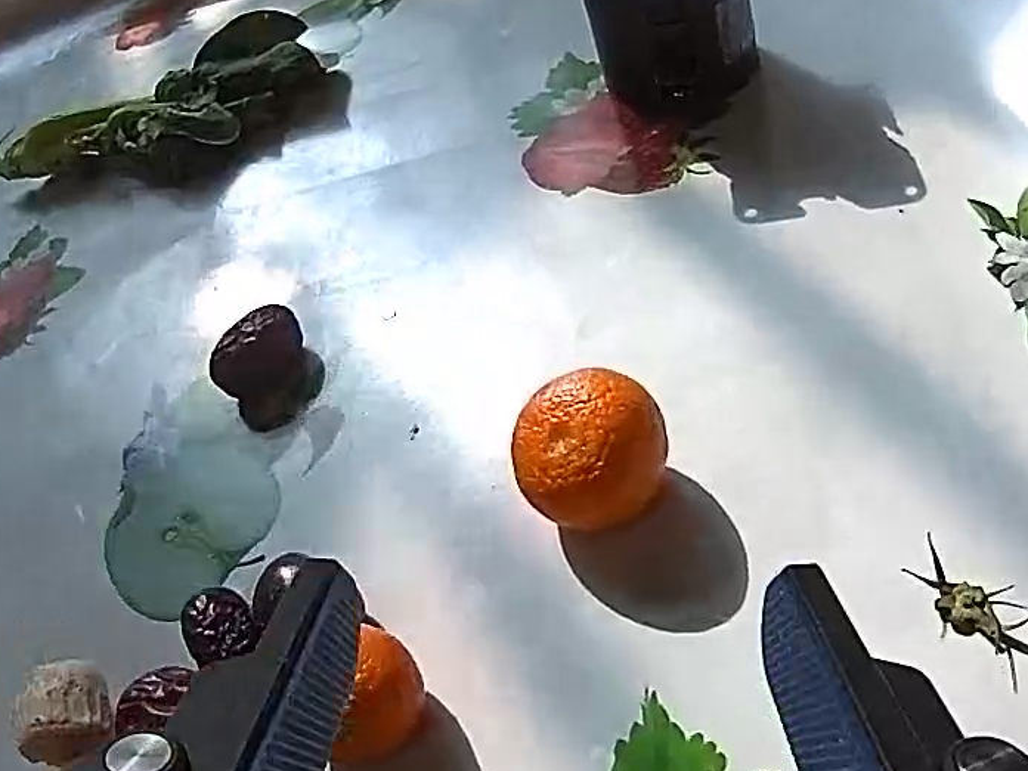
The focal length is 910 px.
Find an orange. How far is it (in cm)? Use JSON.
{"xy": [588, 440], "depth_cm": 18.7}
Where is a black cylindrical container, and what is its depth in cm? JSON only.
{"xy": [671, 40], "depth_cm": 27.9}
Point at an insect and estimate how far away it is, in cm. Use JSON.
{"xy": [966, 606], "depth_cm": 16.7}
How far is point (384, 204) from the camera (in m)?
0.307
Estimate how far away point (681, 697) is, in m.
0.174
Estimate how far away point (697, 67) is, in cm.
28.6
